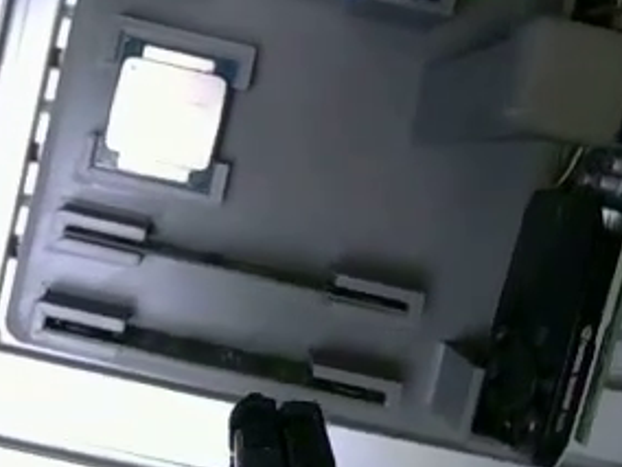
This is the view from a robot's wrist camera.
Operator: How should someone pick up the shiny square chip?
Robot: Gently, by its edges.
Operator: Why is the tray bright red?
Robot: It isn't red; it's grey.
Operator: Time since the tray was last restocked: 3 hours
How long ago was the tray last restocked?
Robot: It was last restocked 3 hours ago.
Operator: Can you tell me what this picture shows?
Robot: A grey tray seen from above holds a shiny processor chip, two long thin boards in slotted holders and a black component on the right, with dark gripper fingers at the bottom edge.
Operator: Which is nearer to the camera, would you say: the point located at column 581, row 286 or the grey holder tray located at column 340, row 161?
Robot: point located at column 581, row 286
